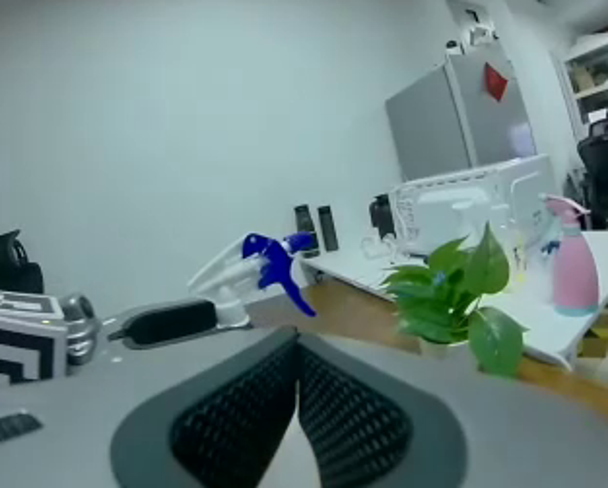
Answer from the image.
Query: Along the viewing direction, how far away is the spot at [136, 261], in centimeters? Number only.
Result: 117.3
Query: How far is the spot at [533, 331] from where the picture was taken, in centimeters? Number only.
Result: 40.2
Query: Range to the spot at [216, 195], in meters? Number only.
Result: 1.255
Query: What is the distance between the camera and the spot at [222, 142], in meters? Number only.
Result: 1.237
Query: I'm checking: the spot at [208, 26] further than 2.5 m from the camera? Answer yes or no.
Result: no
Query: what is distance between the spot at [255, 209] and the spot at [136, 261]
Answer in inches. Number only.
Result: 22.6
